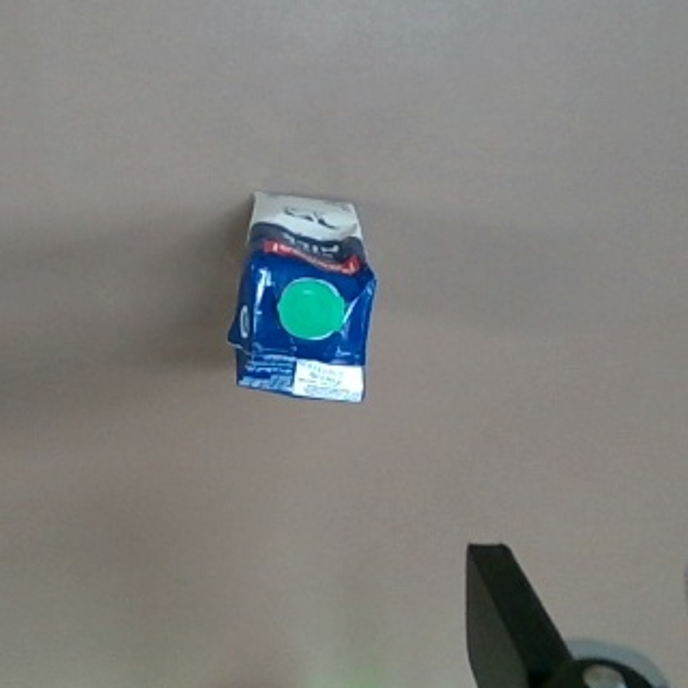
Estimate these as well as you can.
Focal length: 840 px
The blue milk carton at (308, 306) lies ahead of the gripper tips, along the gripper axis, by 27.4 cm.
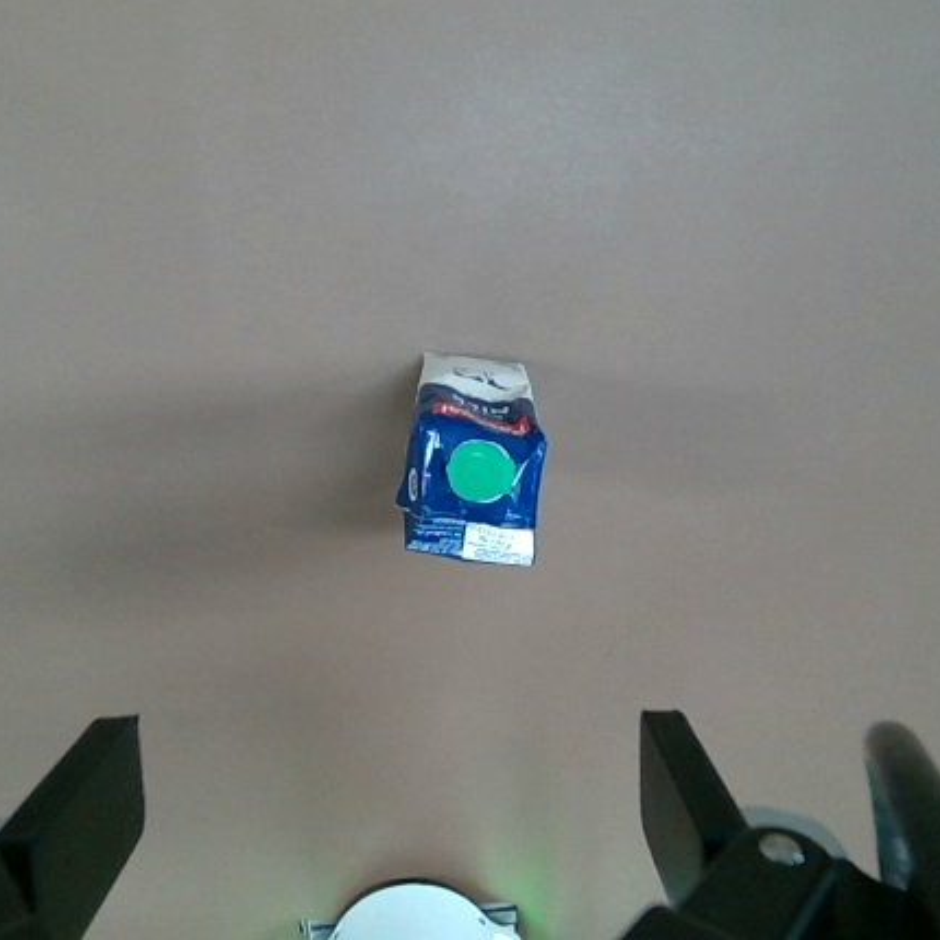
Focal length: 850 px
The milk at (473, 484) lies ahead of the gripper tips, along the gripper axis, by 27.3 cm.
